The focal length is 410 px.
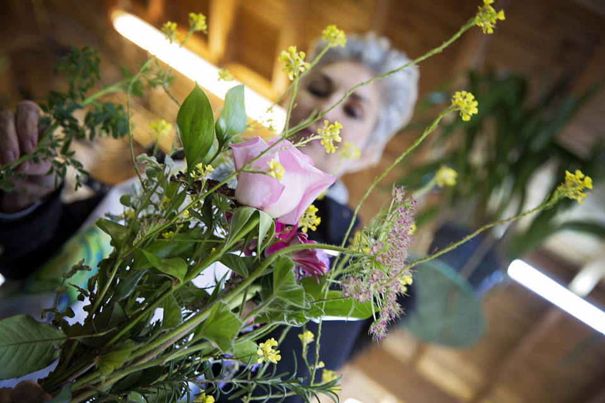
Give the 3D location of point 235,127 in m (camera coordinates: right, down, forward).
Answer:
(-0.05, -0.05, 0.28)

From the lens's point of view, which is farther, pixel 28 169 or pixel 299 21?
pixel 299 21

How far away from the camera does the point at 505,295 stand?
2.63m

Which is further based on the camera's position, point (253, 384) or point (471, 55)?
point (471, 55)

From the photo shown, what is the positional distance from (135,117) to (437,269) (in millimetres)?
2428

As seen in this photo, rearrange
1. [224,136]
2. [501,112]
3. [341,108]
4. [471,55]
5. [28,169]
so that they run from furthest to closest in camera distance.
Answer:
[471,55], [501,112], [341,108], [28,169], [224,136]

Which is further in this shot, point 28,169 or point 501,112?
point 501,112

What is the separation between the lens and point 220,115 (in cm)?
27

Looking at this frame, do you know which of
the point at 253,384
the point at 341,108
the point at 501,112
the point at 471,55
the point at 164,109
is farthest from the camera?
the point at 164,109

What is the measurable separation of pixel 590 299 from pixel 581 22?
1586 mm

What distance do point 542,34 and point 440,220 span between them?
1006 mm

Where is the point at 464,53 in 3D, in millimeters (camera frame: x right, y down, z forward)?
(777, -714, 1947)

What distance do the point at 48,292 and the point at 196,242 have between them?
419mm

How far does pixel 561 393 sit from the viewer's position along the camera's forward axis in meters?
2.72

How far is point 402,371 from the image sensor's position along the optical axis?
3365mm

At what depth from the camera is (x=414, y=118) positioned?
225 cm

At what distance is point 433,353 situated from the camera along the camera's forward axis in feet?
10.4

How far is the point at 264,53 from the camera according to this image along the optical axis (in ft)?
8.27

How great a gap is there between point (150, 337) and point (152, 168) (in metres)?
0.13

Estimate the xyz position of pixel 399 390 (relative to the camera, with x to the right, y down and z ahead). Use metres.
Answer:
(0.82, 1.60, 3.42)

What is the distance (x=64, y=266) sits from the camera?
0.61m

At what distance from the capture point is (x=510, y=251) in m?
1.18

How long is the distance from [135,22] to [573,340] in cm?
304
